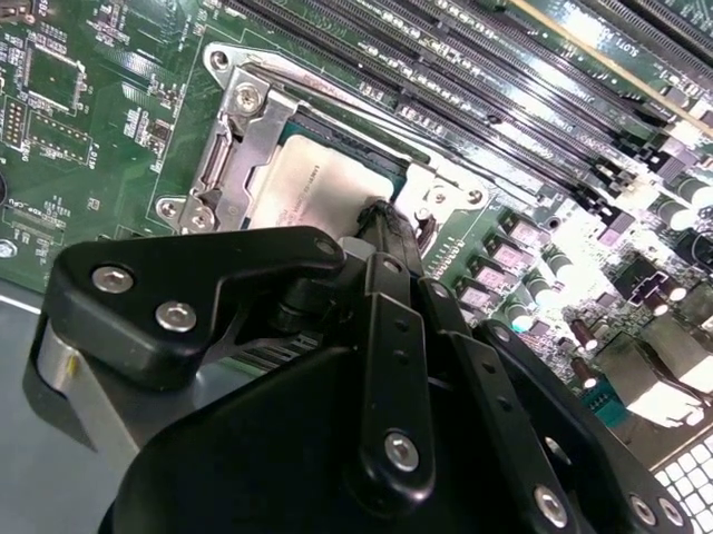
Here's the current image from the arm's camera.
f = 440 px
<question>I want to know how far pixel [435, 157] is from the camera.
(A) 24.6 centimeters
(B) 14.8 centimeters</question>
<answer>B</answer>
<question>I want to know how far pixel [108, 35] is from the camera.
(A) 22.1 centimeters
(B) 13.2 centimeters</question>
<answer>B</answer>
<question>I want to know how far pixel [341, 164] is from the camera.
(A) 14.1 centimeters
(B) 9.0 centimeters</question>
<answer>A</answer>
<question>I want to know how far pixel [145, 160] is from the camera.
(A) 67.9 centimeters
(B) 32.1 centimeters
(C) 15.2 centimeters</question>
<answer>C</answer>
<question>I want to know how far pixel [460, 282] is from the camera.
(A) 11.6 centimeters
(B) 17.4 centimeters</question>
<answer>B</answer>
